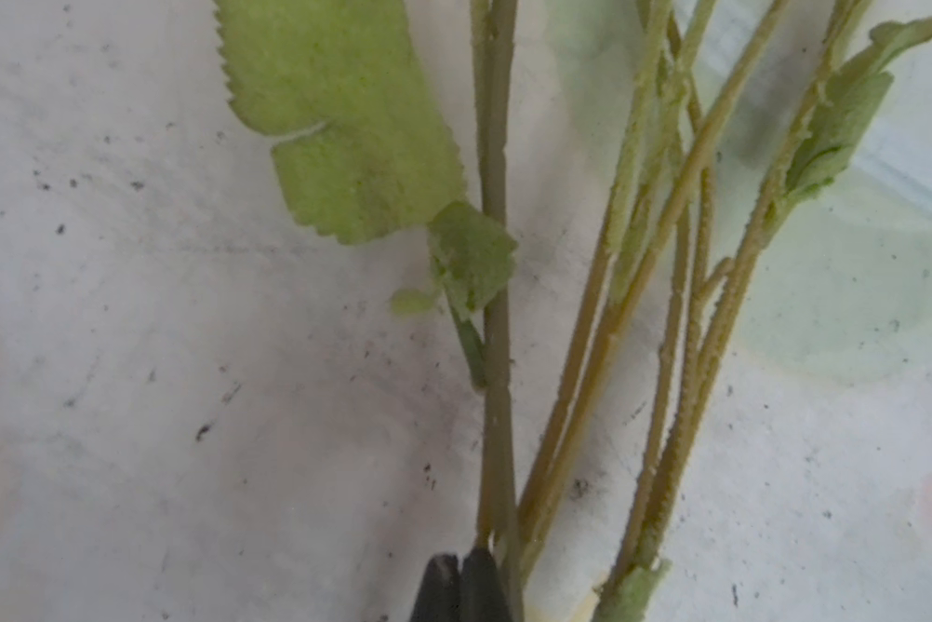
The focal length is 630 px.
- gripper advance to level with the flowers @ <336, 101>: 50 millimetres
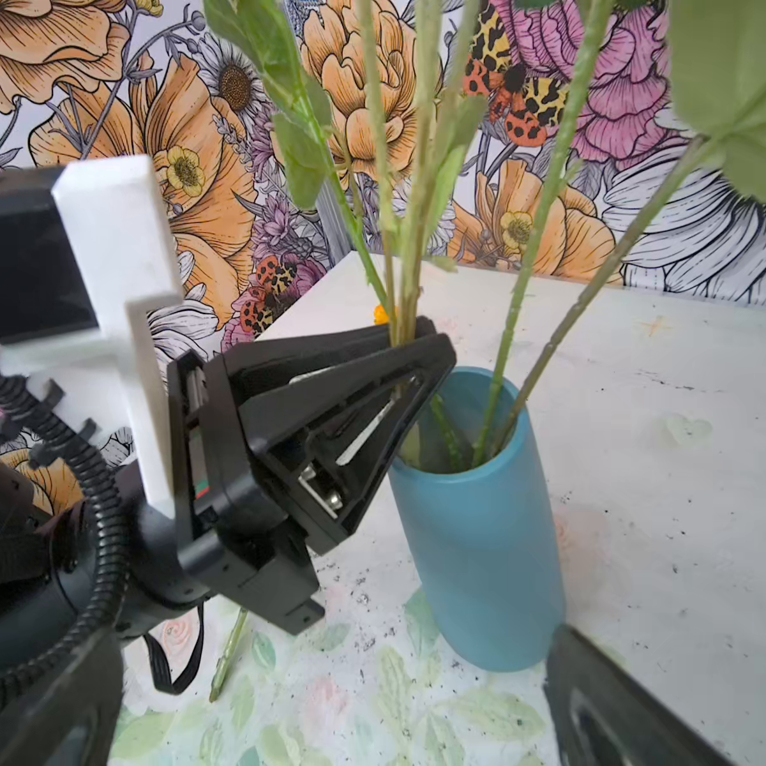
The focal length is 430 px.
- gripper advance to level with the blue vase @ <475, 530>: 94 millimetres
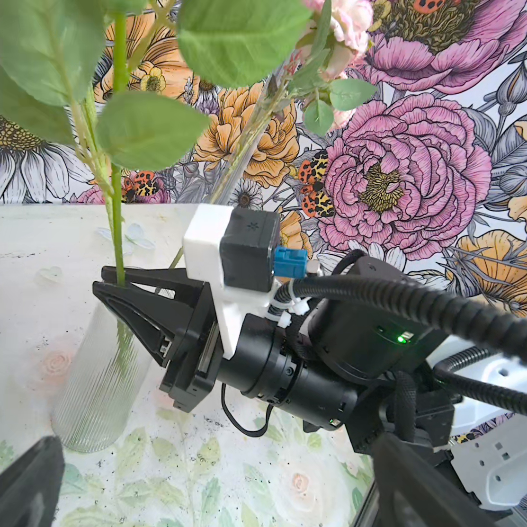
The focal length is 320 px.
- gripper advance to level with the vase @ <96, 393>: 182 millimetres
